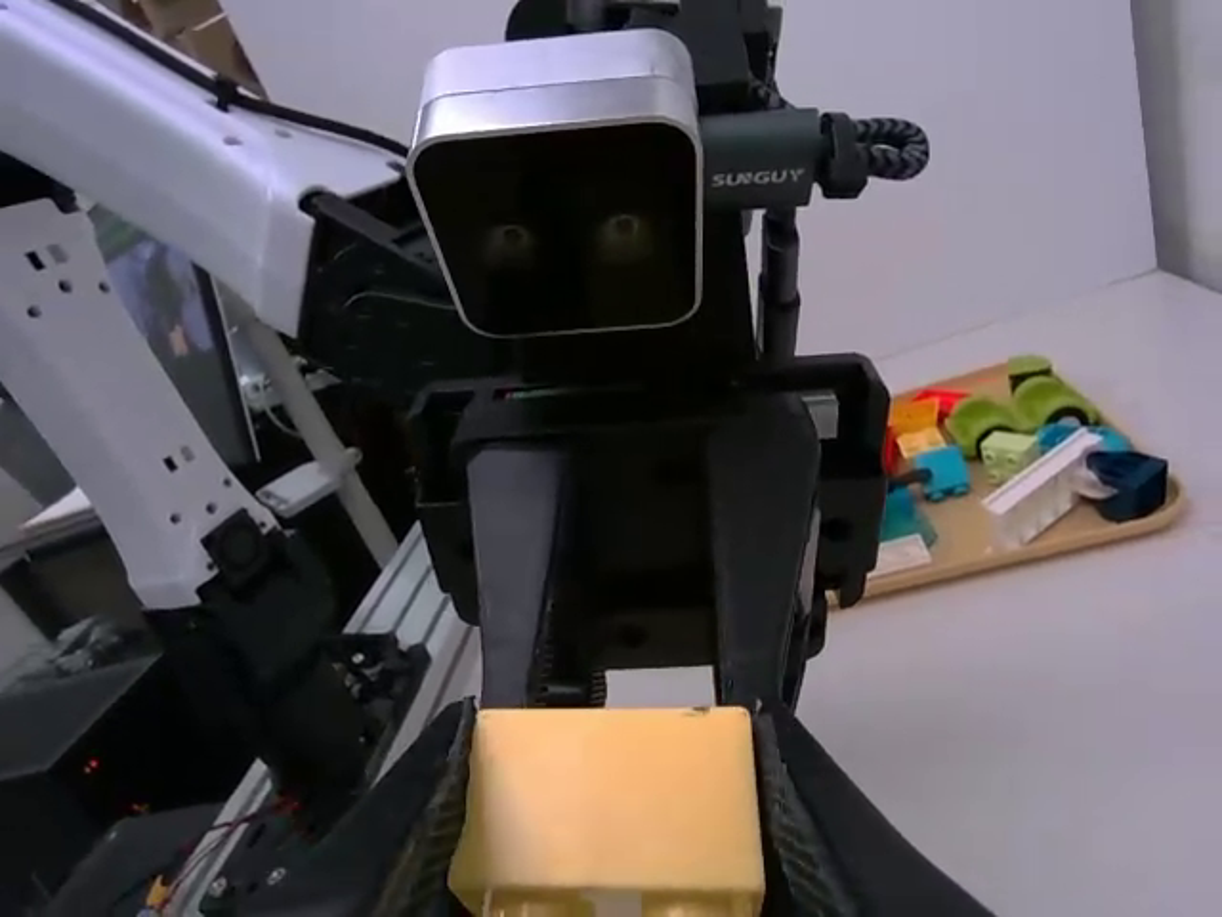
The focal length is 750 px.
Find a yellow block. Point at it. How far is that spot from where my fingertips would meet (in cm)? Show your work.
Where the fingertips would meet: pixel (618, 741), depth ≈ 9.5 cm
Yellow block: pixel (600, 810), depth ≈ 7.8 cm
Forward = object depth - fingertip depth = 7.8 - 9.5 = -1.7 cm
Right of the fingertips ≈ -0.2 cm
Down from the fingertips ≈ 0.1 cm
Total distance = sqrt(forward^2 + right^2 + down^2) = sqrt((-1.7)^2 + (-0.2)^2 + 0.1^2) = 1.7 cm
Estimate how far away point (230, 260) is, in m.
0.251
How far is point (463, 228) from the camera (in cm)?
11.5
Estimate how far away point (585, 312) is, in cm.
13.1
